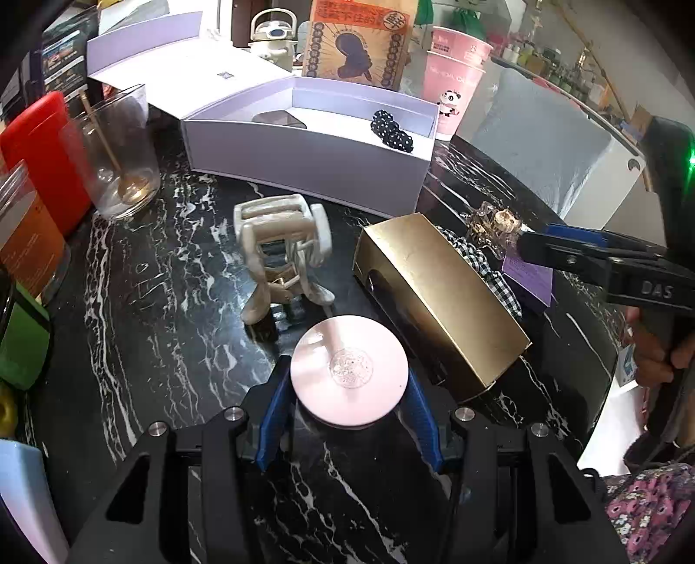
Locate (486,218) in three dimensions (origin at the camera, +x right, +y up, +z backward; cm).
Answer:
(10.6, 5.7, -17.6)

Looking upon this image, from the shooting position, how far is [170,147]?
250 millimetres

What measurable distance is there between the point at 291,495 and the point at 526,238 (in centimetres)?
18.1

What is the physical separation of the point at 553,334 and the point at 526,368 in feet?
0.162

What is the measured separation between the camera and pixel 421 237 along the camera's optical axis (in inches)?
5.45

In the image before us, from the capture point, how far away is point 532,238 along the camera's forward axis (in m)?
0.123

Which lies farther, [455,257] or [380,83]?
[380,83]

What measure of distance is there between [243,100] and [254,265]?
286mm

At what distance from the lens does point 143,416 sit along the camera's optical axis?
0.323 feet

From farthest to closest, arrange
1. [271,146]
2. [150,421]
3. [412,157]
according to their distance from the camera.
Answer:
[271,146] > [412,157] > [150,421]

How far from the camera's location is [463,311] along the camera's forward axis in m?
0.114

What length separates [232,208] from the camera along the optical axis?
19.0 cm

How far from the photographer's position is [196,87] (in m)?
0.190

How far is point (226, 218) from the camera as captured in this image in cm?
18.3

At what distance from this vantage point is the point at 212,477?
0.049m

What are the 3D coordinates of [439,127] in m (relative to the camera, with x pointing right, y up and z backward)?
(0.134, 0.239, -0.313)

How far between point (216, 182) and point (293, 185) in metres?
0.077

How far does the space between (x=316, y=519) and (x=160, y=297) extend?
15.2 centimetres

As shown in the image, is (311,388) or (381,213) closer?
(311,388)

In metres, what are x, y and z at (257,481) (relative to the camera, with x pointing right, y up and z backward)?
(-0.041, -0.086, -0.094)

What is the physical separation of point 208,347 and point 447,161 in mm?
324

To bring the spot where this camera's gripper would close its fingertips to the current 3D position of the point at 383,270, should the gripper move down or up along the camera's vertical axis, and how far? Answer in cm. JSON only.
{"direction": "up", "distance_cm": 4.6}

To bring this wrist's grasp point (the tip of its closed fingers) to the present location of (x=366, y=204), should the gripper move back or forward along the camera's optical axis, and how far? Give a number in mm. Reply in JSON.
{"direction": "forward", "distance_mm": 67}

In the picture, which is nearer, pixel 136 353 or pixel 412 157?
pixel 136 353

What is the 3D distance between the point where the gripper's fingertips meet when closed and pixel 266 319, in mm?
49

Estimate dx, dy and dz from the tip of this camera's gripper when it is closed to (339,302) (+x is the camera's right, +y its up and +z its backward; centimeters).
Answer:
(-0.4, 3.0, -2.4)

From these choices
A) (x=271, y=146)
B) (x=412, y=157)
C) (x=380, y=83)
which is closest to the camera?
(x=412, y=157)
